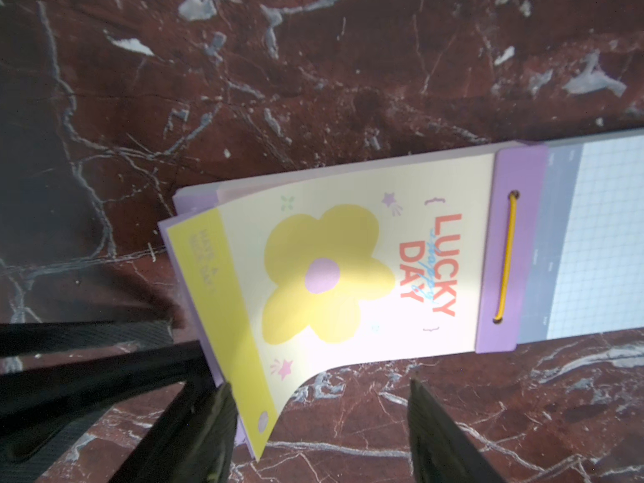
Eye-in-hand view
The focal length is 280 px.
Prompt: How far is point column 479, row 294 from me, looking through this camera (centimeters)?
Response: 13.1 cm.

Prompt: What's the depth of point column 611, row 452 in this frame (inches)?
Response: 7.9 in.

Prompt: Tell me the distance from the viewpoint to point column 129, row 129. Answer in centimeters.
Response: 11.4 cm.

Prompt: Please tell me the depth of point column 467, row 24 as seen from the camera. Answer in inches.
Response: 4.1 in.

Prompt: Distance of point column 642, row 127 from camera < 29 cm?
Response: Yep.

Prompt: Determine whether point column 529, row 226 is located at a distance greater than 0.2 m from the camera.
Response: Nope.

